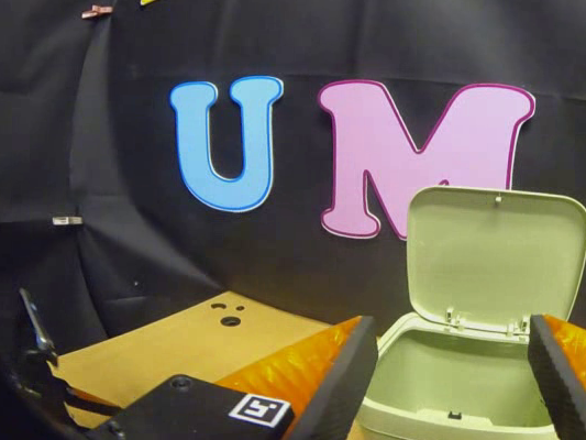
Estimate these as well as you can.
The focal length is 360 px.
From the camera, how far is the spot at pixel (x=409, y=26)? Round it. Reply in plain English.

The distance from the camera to the spot at pixel (x=409, y=26) is 17 inches.

What is the depth value of the spot at pixel (x=264, y=131)? Round it. Reply in plain English.

Looking through the camera, the spot at pixel (x=264, y=131) is about 25 inches away.

depth of the spot at pixel (x=316, y=57)
Round it. Reply in plain English.

From the lens, the spot at pixel (x=316, y=57) is about 21 inches away.

